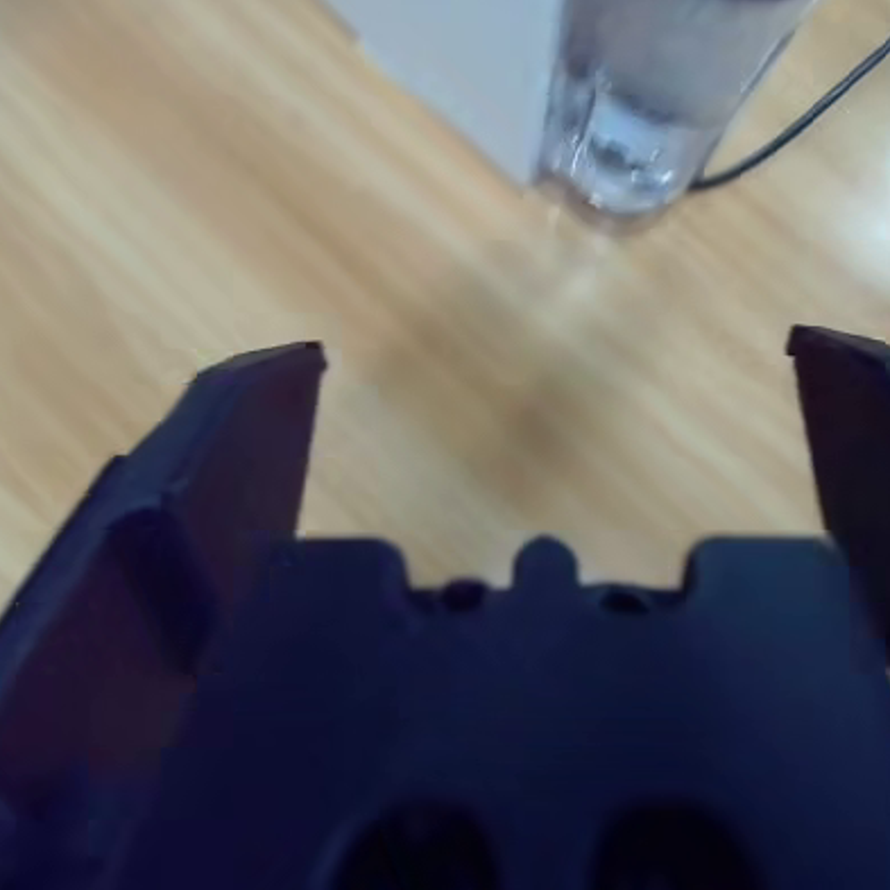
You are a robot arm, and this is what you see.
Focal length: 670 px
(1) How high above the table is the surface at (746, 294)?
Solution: It's 0.0 centimeters up.
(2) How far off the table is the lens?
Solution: The camera is at 32.9 centimeters.
